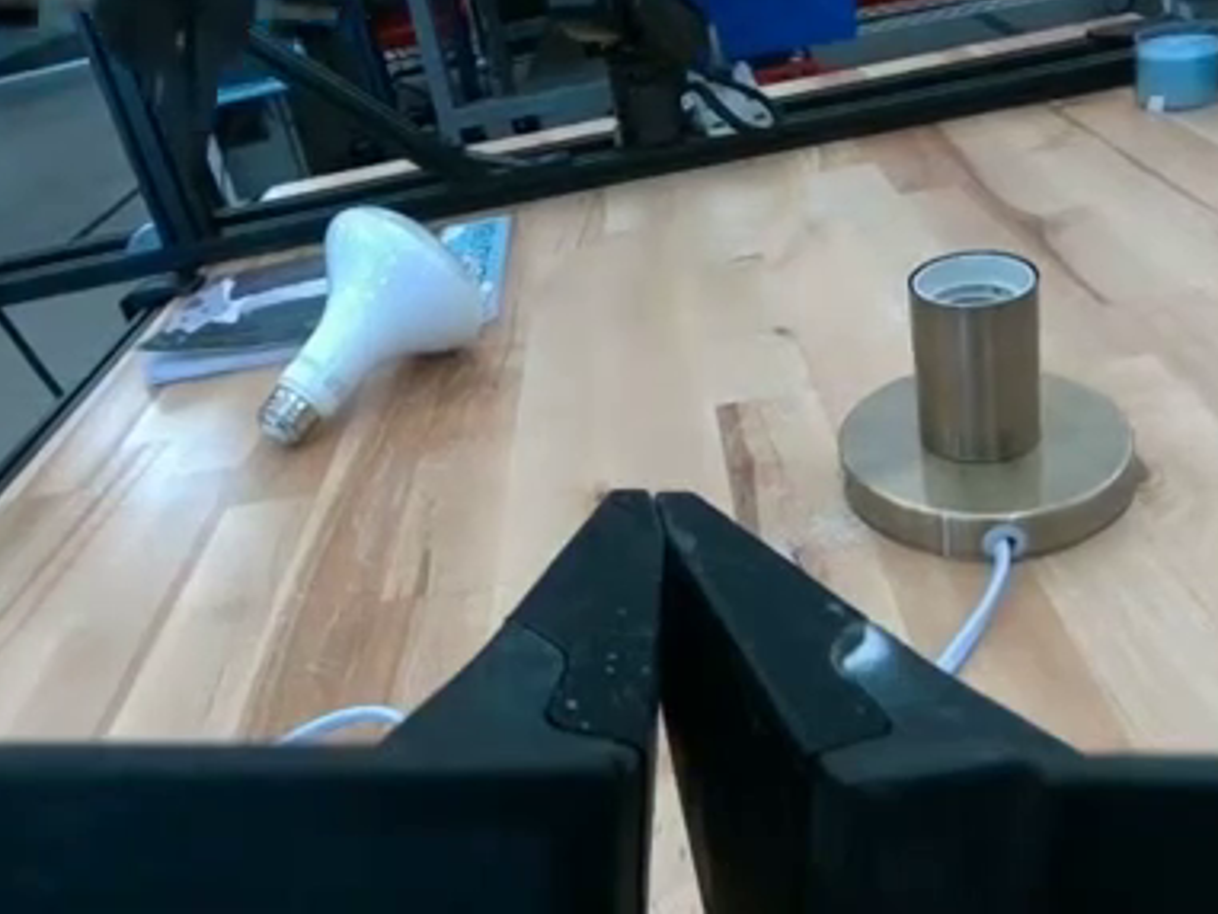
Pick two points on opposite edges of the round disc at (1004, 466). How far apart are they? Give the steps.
Physical size ≈ 8.8 cm
Opposite edges: (845, 470), (1136, 463)
Apparent size = √((1136 − 845)² + (470 − 463)²) = 291 px
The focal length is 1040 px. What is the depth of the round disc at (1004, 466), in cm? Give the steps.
Depth = focal length × physical size / apparent size = 1040 × 8.8 / 291 = 31.5 cm
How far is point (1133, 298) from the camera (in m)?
0.439
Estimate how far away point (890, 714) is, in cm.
6.1
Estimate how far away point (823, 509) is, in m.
0.361
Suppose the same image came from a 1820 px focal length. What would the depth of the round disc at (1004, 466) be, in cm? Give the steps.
Depth = focal length × physical size / apparent size = 1820 × 8.8 / 291 = 55.0 cm
